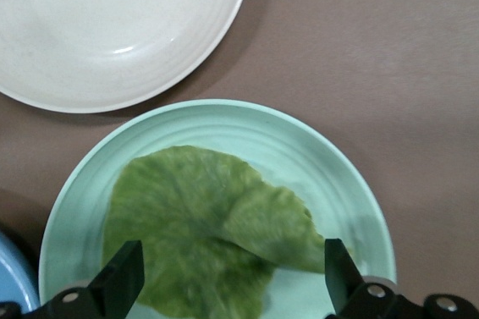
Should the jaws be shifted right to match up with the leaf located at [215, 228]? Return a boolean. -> false
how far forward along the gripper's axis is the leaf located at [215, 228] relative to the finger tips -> 1.4 cm
